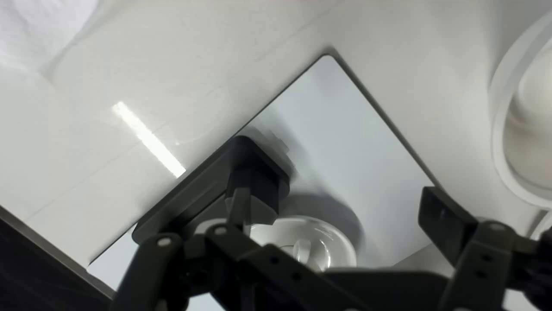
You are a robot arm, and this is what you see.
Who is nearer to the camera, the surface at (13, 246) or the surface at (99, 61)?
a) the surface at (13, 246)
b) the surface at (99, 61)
b
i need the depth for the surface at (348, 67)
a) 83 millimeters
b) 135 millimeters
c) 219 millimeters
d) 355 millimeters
c
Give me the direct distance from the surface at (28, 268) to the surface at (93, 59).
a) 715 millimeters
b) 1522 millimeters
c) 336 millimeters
b
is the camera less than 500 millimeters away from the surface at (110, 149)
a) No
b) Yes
b
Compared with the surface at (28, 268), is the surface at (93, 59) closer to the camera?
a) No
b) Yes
b
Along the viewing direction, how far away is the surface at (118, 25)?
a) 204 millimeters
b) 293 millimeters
a
